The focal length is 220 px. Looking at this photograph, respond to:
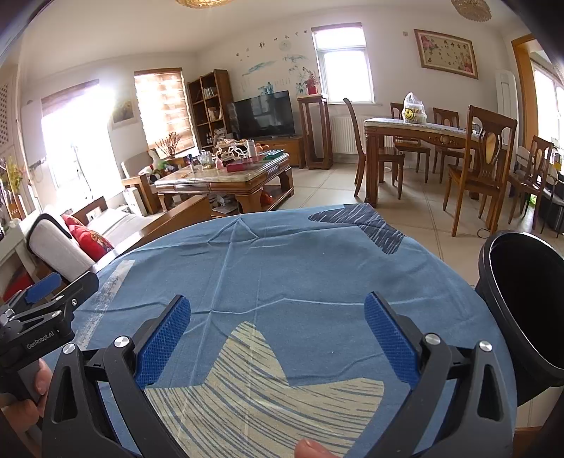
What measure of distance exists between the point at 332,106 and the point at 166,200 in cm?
275.1

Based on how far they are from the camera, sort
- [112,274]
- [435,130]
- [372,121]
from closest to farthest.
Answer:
[112,274] < [435,130] < [372,121]

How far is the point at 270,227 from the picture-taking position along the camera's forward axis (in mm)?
334

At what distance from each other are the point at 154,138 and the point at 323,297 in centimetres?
418.8

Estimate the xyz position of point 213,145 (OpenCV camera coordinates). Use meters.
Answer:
(-1.282, -1.830, 3.987)

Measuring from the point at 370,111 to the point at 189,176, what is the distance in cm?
268.7

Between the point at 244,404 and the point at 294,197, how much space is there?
2.25m

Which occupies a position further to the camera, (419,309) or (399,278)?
(399,278)

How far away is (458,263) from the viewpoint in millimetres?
1050

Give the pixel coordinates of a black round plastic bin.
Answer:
(522, 299)

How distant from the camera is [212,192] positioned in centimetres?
192.6

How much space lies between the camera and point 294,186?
2576 millimetres

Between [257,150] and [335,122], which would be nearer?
[257,150]

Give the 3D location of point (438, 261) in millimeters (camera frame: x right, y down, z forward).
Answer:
(193, 31, 206)

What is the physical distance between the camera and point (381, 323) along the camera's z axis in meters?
0.09

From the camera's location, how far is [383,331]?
0.09 m

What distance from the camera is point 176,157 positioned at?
128.60 inches

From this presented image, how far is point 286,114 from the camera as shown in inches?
119.68
